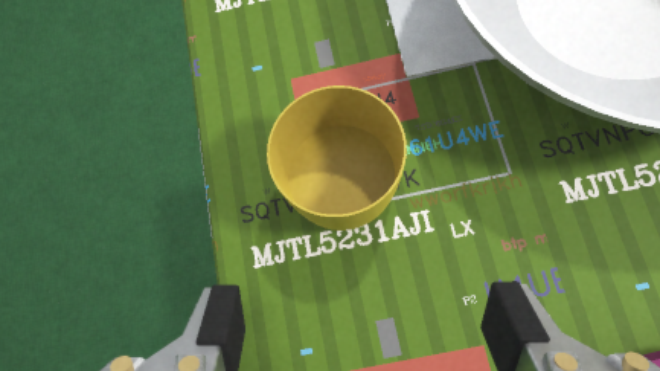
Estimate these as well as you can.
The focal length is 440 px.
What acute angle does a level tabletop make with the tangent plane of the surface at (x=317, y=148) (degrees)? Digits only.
0

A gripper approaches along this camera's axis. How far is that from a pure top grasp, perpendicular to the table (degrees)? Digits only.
17

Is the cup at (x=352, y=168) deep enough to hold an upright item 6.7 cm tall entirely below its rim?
No

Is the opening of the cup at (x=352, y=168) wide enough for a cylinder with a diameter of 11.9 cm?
No

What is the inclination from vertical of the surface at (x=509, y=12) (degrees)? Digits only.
56

